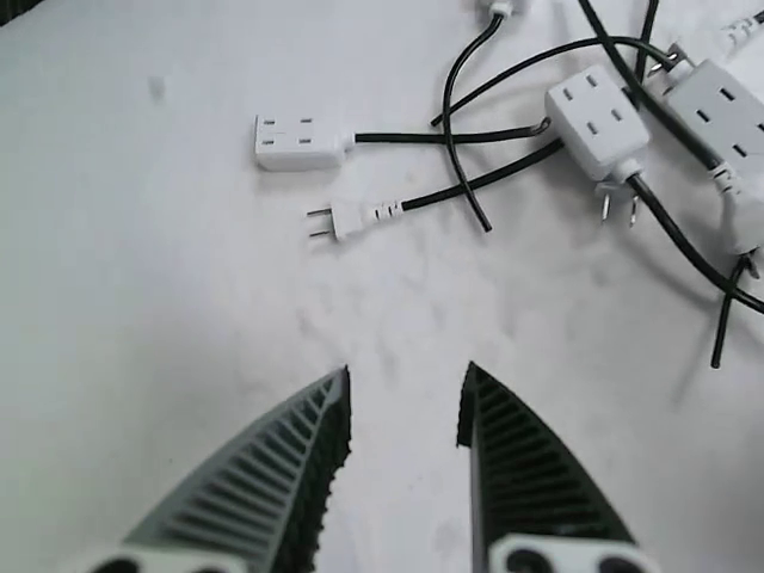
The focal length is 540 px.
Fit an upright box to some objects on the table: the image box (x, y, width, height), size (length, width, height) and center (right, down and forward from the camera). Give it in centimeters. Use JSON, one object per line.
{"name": "white electrical plug", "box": [546, 64, 105, 160], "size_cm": [6.8, 3.1, 2.7], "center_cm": [10.5, -6.7, 25.6]}
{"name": "white electrical plug", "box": [254, 115, 101, 57], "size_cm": [5.1, 2.8, 2.2], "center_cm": [-4.2, -8.0, 30.5]}

